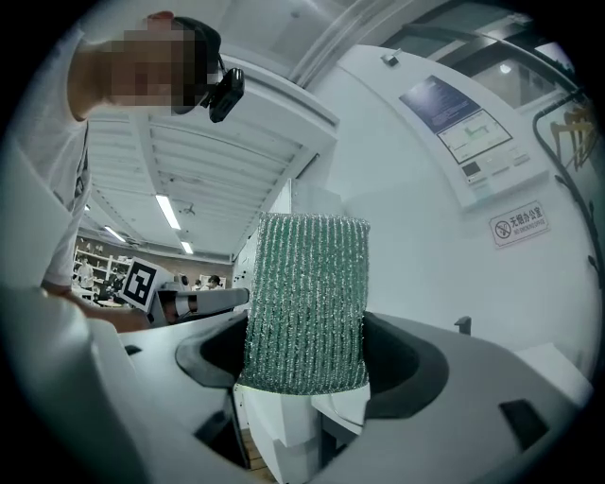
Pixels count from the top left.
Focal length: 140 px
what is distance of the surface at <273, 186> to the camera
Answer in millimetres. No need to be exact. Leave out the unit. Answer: 2054
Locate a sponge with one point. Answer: <308, 303>
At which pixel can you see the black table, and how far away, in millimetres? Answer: Black table not visible.
